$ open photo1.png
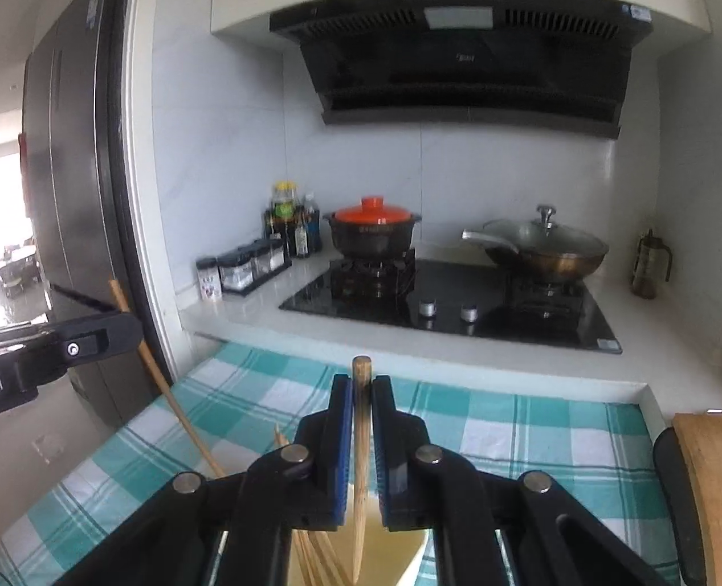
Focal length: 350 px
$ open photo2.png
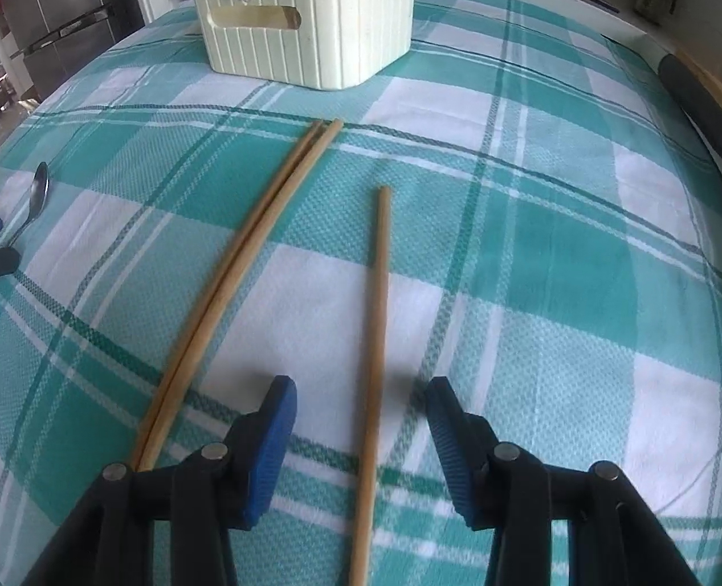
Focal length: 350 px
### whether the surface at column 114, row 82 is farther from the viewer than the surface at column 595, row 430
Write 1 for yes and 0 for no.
1

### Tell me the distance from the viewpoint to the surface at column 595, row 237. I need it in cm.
15.9 centimetres.

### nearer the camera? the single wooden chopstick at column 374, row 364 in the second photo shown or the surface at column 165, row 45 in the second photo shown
The single wooden chopstick at column 374, row 364 in the second photo shown, I think.

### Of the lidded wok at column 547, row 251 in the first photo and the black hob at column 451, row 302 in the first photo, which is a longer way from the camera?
The black hob lies farther out.

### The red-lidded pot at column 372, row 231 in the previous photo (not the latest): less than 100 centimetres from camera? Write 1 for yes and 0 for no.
1

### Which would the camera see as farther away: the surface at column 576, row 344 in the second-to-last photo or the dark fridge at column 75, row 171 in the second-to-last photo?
The dark fridge at column 75, row 171 in the second-to-last photo is deeper.

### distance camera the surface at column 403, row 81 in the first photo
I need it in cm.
Around 81.6 centimetres.

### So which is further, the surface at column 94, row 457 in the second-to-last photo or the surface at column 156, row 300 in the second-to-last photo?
The surface at column 156, row 300 in the second-to-last photo lies farther out.

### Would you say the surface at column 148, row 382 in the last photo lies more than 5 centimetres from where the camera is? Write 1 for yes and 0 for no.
1

